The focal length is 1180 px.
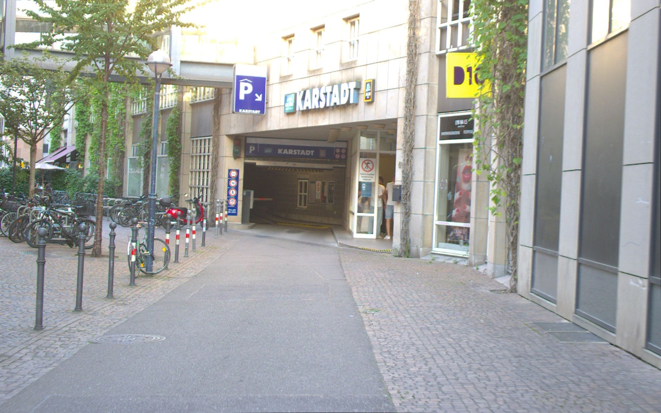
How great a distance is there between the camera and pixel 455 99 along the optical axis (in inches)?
1041

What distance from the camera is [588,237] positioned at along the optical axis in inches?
524

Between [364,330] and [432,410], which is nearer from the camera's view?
[432,410]

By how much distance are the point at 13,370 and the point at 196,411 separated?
257 centimetres

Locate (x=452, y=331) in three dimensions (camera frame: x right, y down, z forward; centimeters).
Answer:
(133, 138, 1267)

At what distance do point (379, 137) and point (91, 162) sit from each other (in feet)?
117

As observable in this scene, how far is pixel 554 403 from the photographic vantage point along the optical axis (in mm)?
8449

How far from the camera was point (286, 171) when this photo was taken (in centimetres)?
5126

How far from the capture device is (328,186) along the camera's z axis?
4638 centimetres

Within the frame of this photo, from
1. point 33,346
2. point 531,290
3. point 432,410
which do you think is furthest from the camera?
point 531,290

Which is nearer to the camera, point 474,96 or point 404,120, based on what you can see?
point 474,96

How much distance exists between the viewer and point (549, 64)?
1634 centimetres

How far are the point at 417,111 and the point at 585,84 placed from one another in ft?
44.4

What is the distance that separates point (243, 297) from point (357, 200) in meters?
24.4

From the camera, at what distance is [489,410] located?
27.0 feet

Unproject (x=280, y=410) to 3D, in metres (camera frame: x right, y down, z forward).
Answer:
(-0.33, 1.42, 8.12)

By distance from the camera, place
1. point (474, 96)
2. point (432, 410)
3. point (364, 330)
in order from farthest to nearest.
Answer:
1. point (474, 96)
2. point (364, 330)
3. point (432, 410)

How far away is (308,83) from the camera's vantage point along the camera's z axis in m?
34.4

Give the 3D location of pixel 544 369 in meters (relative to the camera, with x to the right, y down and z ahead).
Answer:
(1.85, 1.42, 10.07)

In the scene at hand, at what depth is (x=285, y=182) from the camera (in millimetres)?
51226

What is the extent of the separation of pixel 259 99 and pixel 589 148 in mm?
23858

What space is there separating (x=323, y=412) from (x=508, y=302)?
28.3ft
